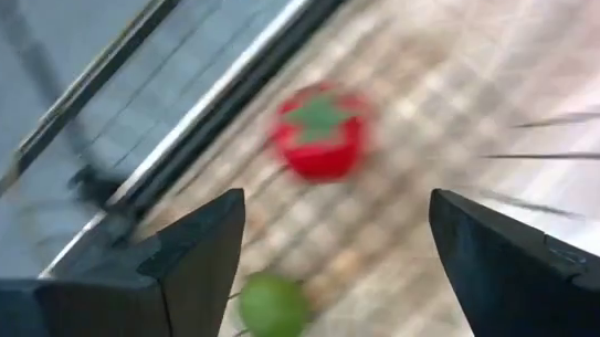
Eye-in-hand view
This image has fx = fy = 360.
A grasp on the small red tomato requires a jaw opening of about 2 in.
The camera sees the green fruit at a depth of 9 in.
From the lens, the small red tomato is about 9 in away.
